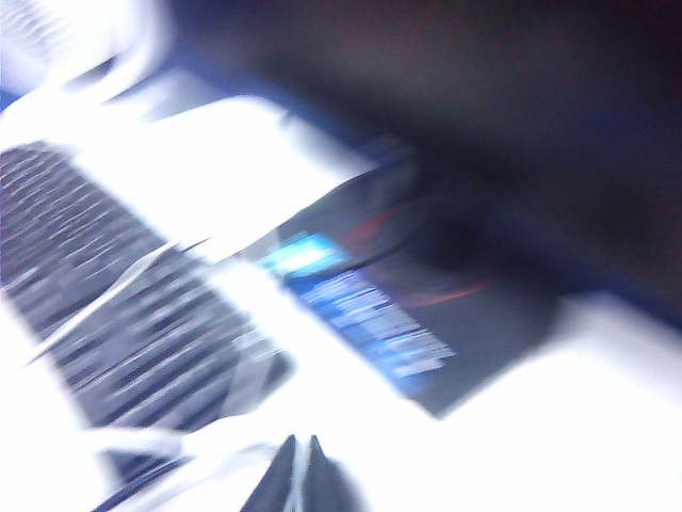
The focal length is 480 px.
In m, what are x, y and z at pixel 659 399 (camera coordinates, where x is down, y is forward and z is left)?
(0.102, 0.342, -0.220)

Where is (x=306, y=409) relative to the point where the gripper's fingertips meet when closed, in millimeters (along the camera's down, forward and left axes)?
(70, 240, 19)

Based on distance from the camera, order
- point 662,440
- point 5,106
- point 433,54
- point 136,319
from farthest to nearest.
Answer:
point 5,106 → point 136,319 → point 662,440 → point 433,54

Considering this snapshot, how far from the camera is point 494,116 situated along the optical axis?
26.3 centimetres

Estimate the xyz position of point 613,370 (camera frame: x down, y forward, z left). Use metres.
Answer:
(0.086, 0.360, -0.197)

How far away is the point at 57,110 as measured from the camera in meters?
0.67

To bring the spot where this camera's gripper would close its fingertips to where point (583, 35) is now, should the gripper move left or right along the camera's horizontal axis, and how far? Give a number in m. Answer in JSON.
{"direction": "right", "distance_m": 0.109}

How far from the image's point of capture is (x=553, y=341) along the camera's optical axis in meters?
0.38

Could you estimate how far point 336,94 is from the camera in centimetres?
35.1

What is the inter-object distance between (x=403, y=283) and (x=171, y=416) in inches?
8.01

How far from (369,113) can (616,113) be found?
0.16 meters

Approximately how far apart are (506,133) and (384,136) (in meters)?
0.10

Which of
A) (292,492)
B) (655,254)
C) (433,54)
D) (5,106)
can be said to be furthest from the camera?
(5,106)

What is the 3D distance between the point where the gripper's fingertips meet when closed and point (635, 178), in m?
0.20

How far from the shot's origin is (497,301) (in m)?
0.40

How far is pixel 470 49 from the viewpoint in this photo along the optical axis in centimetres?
25.2

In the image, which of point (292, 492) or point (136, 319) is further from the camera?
point (136, 319)

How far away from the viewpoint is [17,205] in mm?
484

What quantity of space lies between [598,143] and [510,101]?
48 millimetres

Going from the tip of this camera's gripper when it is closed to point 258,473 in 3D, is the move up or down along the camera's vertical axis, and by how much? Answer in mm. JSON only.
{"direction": "down", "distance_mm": 100}

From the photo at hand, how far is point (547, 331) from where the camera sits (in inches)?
14.86

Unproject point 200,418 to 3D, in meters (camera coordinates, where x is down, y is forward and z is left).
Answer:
(0.108, 0.320, 0.096)

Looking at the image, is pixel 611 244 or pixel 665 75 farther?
pixel 611 244

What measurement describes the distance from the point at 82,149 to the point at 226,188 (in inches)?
7.54

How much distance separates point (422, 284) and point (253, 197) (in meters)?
0.21

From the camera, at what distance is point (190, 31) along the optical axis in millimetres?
449

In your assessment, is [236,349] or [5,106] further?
[5,106]
